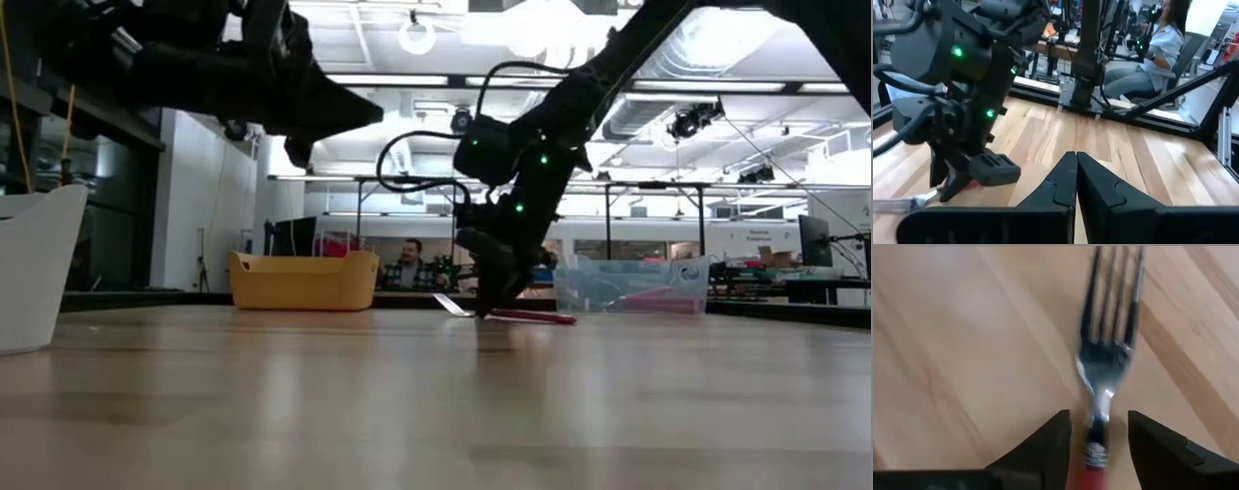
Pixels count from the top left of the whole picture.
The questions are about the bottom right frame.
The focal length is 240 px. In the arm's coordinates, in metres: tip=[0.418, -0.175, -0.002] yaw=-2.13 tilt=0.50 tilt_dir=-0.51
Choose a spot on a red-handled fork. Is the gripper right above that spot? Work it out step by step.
Red-handled fork: pixel (1098, 385)
Where the gripper would land: (1101, 418)
Error right in the picture: about -0.001 m
Error up in the picture: about 0.016 m
Picture right, in the arm's axes = (cos(yaw), sin(yaw)) = (cos(-2.13), sin(-2.13)) = (-0.531, -0.848)
Picture up, in the arm's axes = (-sin(yaw), cos(yaw)) = (0.848, -0.531)
Move = error right * picture right + error up * picture up = -0.001 * (-0.531, -0.848) + 0.016 * (0.848, -0.531) = (0.014, -0.008) m
Target = tip + move = (0.418, -0.175) + (0.014, -0.008) = (0.432, -0.183) m
Distance to move = sqrt(0.014^2 + (-0.008)^2) = 0.016 m
Lined up (within 0.02 m)? 0.016 < 0.02, so yes
